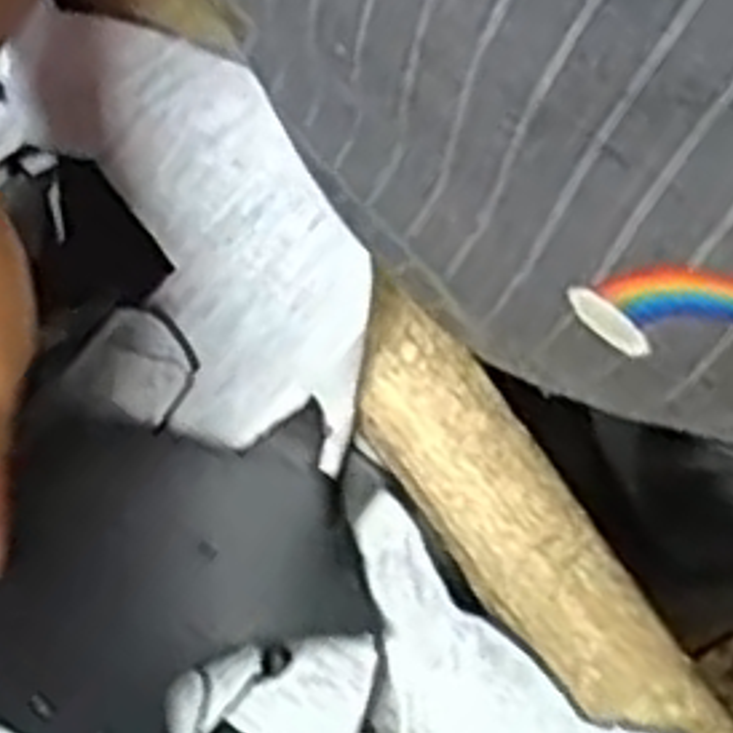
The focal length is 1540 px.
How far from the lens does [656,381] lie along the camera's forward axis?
27.7 cm

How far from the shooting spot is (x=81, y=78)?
17.48 inches

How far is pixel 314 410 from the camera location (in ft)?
1.416

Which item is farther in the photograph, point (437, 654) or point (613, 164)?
point (437, 654)

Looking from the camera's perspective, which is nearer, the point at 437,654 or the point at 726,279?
the point at 726,279

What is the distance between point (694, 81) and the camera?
22.2 centimetres

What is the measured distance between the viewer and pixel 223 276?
43.9 cm

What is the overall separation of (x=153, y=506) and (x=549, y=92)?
0.235 metres

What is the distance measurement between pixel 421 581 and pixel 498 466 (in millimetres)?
40

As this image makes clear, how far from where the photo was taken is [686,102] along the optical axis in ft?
0.738

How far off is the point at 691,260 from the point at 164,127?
0.223 meters

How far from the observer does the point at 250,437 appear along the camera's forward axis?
1.449ft

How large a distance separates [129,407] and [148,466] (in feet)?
0.060

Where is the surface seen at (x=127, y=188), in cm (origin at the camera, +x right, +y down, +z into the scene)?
(-7.0, -5.2, 44.8)

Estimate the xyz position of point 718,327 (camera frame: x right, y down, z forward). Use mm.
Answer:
(57, -6, 252)

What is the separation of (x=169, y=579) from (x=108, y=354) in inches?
2.64

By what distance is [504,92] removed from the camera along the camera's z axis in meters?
0.243

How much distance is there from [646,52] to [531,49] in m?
0.019

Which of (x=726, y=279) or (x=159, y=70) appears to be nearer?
(x=726, y=279)

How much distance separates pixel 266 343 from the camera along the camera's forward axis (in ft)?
1.437

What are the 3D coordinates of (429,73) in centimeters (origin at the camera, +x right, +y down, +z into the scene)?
(1.0, -4.9, 25.6)
